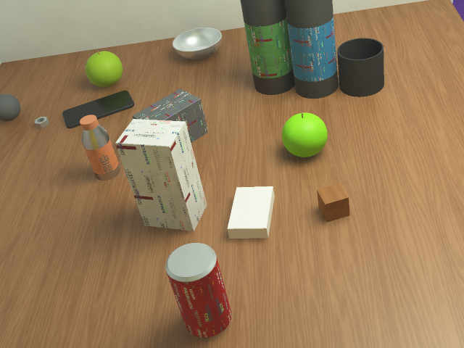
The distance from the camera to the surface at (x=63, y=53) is 1.598 m.
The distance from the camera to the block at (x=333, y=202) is 0.932 m.
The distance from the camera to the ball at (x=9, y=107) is 1.333 m.
